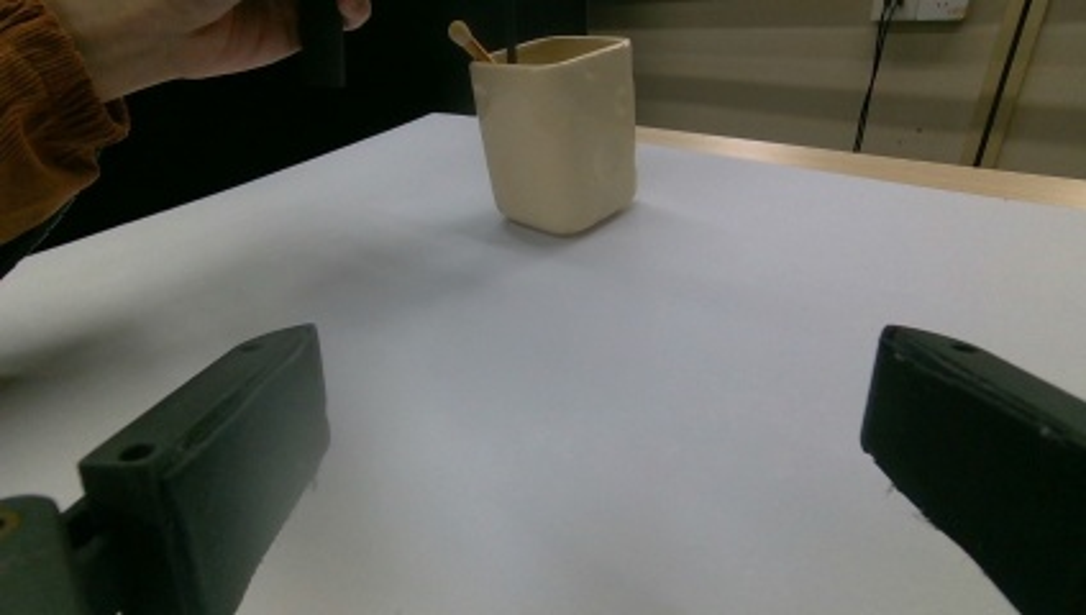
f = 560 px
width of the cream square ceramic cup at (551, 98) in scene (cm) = 9.8
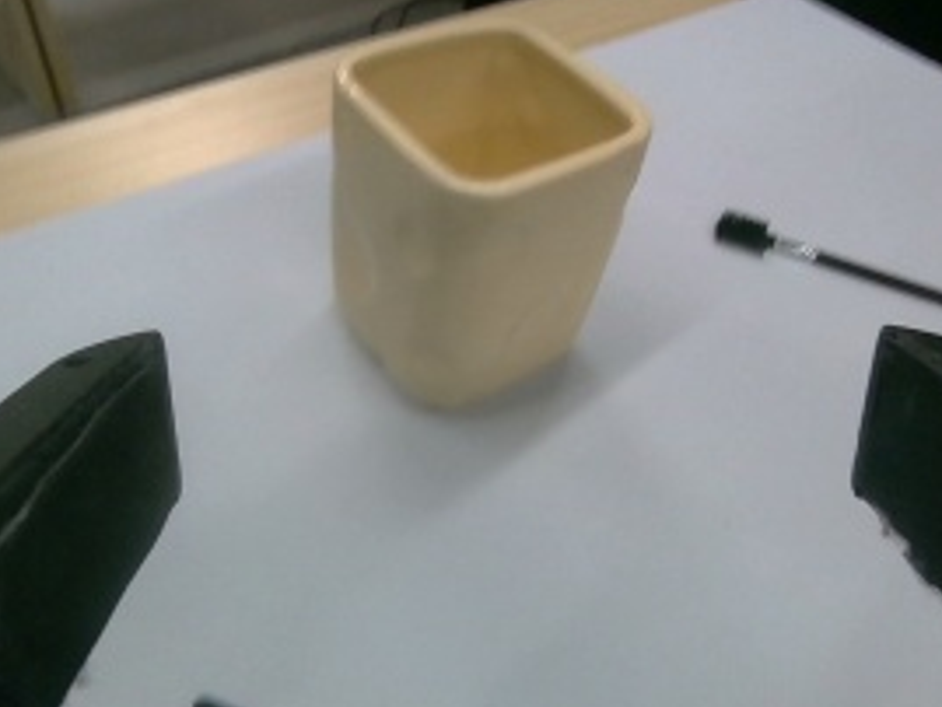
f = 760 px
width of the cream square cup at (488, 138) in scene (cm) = 9.7
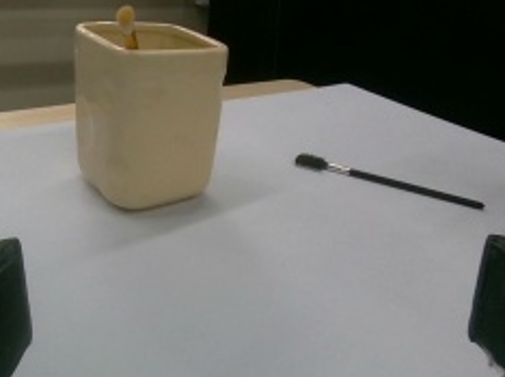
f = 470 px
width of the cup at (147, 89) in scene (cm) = 9.7
